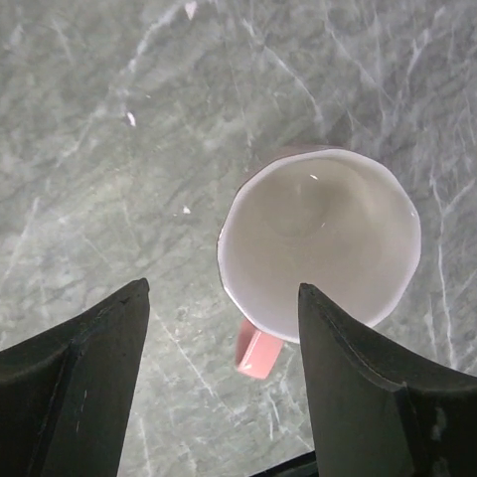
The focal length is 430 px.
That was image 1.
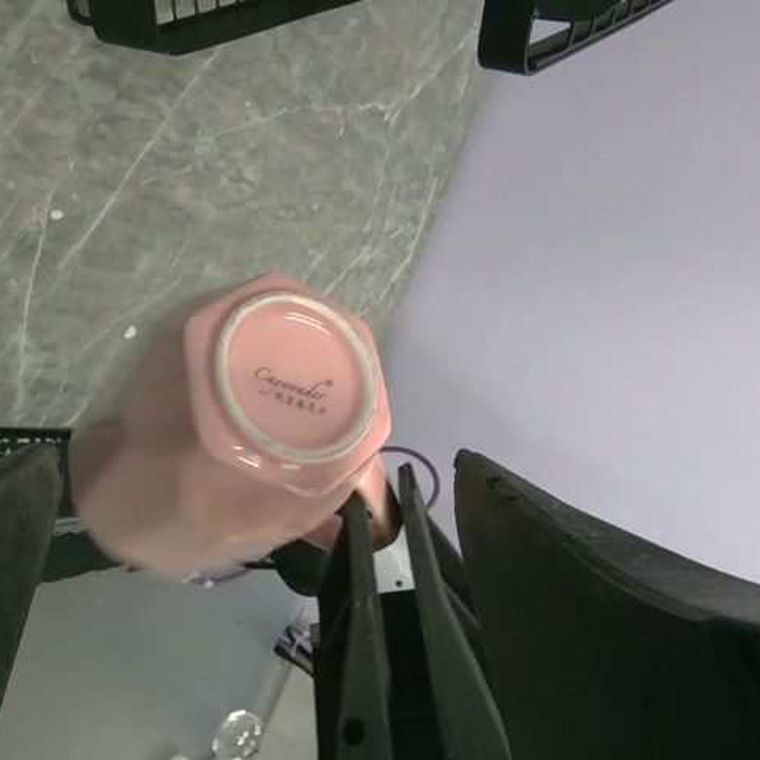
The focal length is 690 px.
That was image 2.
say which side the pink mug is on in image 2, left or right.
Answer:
left
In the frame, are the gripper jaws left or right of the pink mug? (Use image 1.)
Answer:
left
